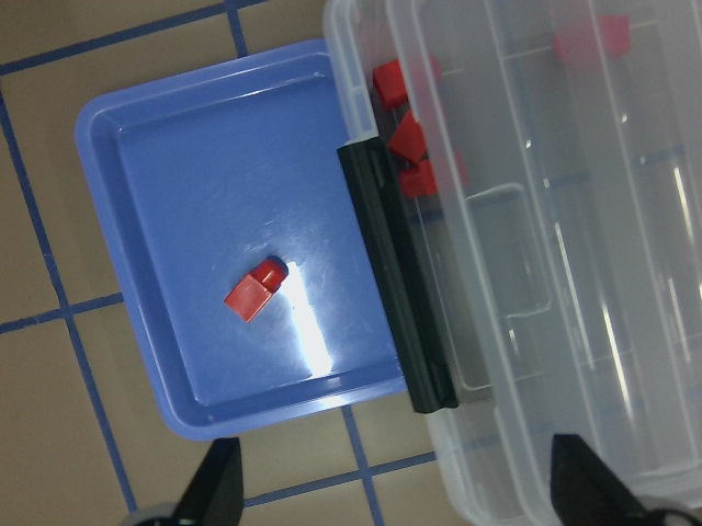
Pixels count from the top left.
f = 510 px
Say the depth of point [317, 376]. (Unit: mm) 502
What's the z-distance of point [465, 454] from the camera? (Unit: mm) 338
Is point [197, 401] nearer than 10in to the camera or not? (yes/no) No.
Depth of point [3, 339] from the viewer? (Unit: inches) 19.8
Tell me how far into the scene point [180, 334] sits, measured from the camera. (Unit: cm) 49.9
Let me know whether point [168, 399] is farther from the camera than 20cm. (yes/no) Yes.
